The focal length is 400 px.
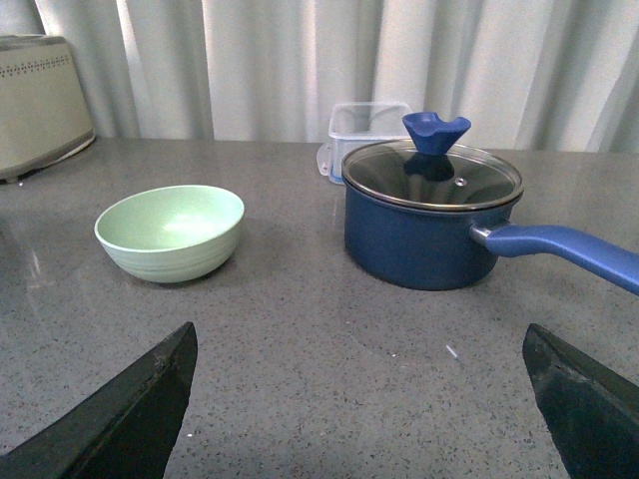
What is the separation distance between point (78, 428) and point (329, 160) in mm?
577

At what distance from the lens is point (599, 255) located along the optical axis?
0.249 m

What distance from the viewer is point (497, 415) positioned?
25.6 centimetres

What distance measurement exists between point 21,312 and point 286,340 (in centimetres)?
23.4

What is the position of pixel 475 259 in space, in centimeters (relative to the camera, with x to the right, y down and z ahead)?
(13.9, 1.4, 35.3)

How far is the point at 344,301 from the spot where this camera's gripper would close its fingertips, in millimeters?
257

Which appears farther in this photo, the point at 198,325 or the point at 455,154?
the point at 455,154

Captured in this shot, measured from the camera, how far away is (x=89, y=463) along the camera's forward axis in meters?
0.060

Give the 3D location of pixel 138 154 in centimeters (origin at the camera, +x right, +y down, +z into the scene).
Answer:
(-32.3, -16.1, 70.4)

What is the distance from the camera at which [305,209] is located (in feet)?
1.692

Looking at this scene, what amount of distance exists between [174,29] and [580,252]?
0.717 m

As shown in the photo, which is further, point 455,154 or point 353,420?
point 455,154

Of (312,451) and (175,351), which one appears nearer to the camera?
(175,351)

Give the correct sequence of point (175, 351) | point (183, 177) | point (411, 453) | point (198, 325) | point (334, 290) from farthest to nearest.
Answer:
point (183, 177)
point (334, 290)
point (198, 325)
point (411, 453)
point (175, 351)

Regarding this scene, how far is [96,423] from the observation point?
0.065 m

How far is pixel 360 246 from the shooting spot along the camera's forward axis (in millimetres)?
385

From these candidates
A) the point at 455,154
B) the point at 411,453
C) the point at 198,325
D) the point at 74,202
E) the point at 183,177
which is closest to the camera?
the point at 411,453

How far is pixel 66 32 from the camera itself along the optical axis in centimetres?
68.5

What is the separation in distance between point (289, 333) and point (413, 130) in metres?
0.213

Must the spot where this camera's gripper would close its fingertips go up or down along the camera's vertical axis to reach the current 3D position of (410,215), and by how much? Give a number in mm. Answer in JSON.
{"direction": "up", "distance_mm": 47}

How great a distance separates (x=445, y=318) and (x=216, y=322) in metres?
0.193

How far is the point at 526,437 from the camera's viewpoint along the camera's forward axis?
0.243 meters

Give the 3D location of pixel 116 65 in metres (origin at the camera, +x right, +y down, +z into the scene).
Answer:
(-0.377, -0.332, 0.729)

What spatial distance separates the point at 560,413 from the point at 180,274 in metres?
0.314

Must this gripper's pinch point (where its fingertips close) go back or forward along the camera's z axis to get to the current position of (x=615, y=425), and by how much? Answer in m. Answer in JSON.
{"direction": "back", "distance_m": 0.028}

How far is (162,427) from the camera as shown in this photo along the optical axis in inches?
3.22

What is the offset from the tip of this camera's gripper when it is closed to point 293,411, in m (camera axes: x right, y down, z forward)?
(-0.025, 0.087, 0.158)
